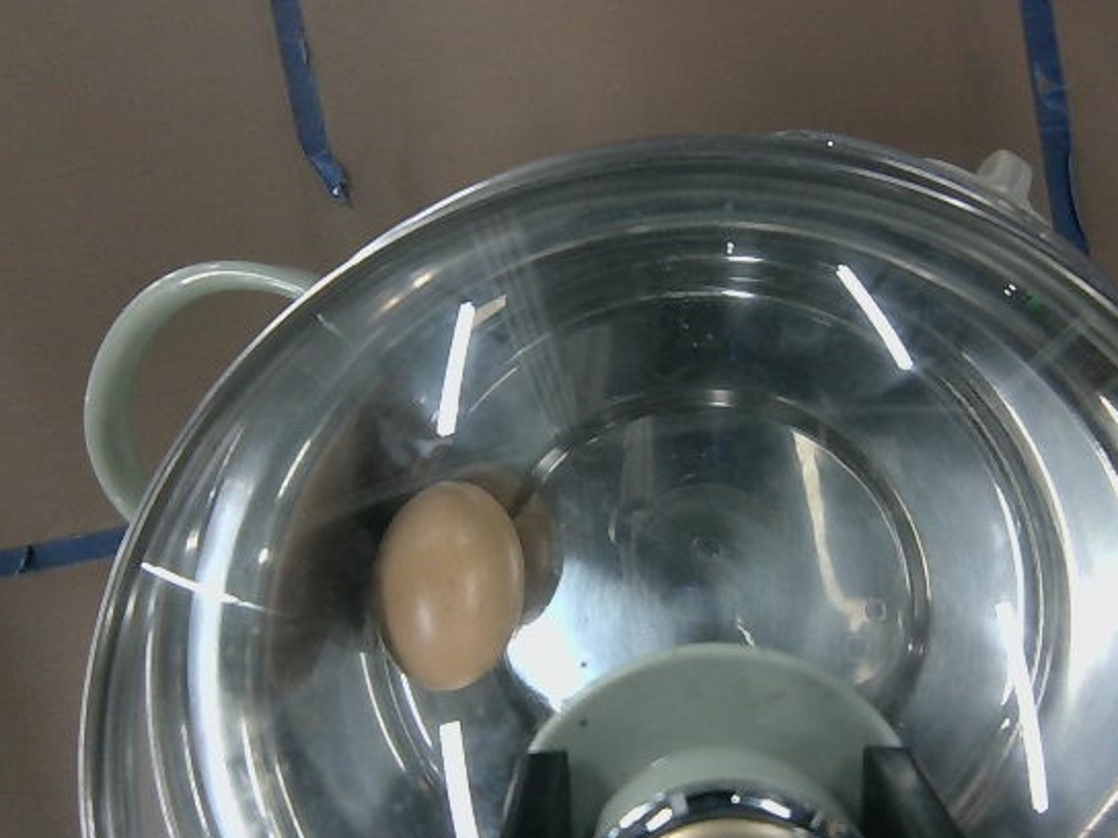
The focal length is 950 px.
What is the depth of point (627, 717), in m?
0.15
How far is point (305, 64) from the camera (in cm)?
32.0
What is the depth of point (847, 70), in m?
0.31
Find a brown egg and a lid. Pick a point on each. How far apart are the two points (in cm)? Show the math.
Brown egg: pixel (449, 569), depth: about 26.0 cm
Lid: pixel (788, 395), depth: about 27.7 cm
Offset in the image plane: about 10.7 cm
Depth offset = 27.7 - 26.0 = 1.7 cm
Distance = sqrt(offset in the image plane^2 + depth offset^2) = sqrt(10.7^2 + 1.7^2) = 10.8 cm
